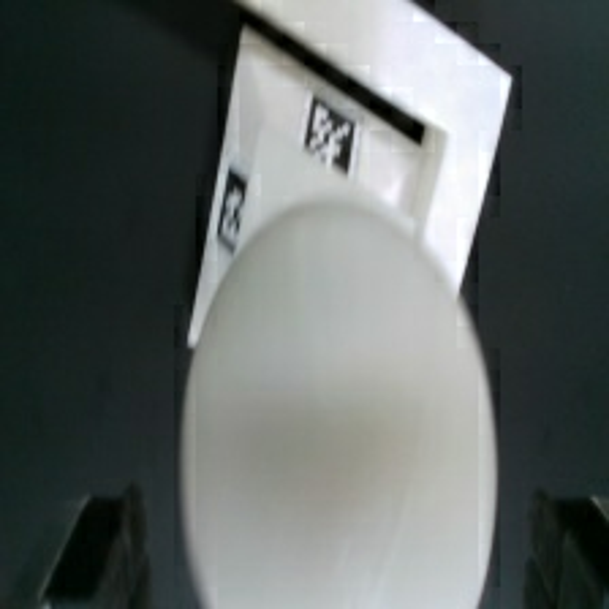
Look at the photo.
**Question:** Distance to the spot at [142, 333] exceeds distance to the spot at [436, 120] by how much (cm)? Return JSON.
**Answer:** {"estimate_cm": 3.4}

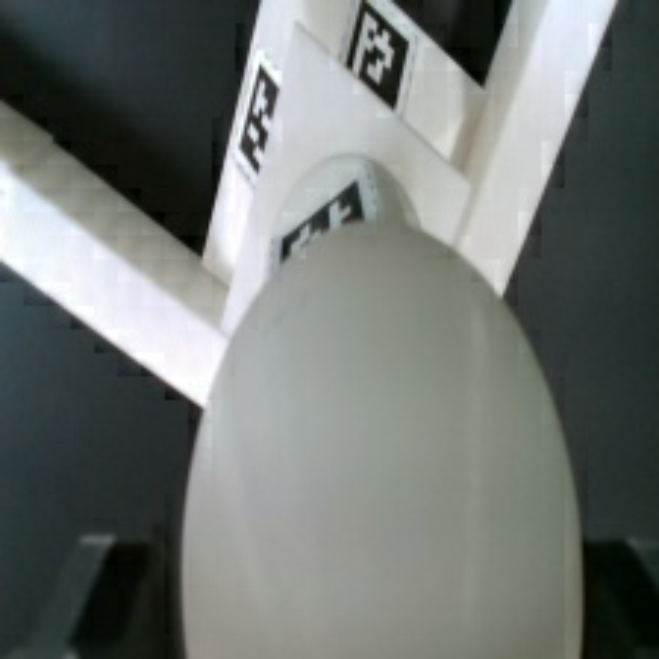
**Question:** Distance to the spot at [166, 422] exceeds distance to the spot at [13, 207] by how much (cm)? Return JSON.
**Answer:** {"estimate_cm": 5.3}

